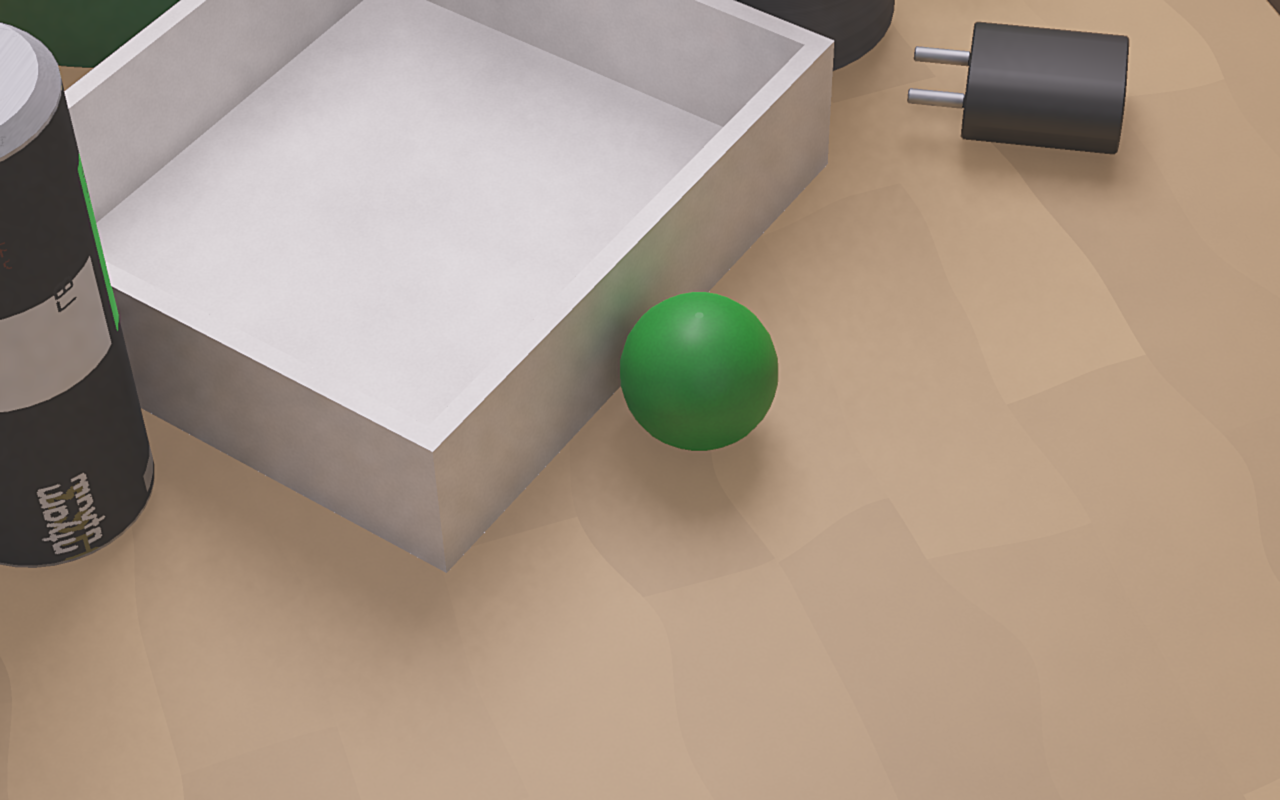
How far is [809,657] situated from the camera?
58.3 cm

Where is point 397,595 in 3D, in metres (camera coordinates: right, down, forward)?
(-0.059, 0.047, 0.598)

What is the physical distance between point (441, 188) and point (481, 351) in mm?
65

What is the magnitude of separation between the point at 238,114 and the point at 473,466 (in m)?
0.177

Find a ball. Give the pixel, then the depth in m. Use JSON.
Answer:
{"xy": [699, 371], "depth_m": 0.600}

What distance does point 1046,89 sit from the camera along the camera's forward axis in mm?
688

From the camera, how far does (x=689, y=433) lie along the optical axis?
0.607 meters

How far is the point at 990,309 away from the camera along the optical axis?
2.169ft

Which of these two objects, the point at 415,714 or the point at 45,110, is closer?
the point at 45,110

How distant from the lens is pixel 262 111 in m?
0.717

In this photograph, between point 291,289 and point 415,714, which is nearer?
point 415,714

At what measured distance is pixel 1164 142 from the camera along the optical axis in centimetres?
70.6

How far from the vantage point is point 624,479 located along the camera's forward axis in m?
0.622

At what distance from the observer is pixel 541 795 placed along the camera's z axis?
0.558 meters

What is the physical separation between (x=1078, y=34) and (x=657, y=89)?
121mm

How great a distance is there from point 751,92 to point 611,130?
43mm

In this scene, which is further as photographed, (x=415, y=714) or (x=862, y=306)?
(x=862, y=306)

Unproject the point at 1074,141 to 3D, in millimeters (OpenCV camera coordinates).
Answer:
(122, -72, 692)
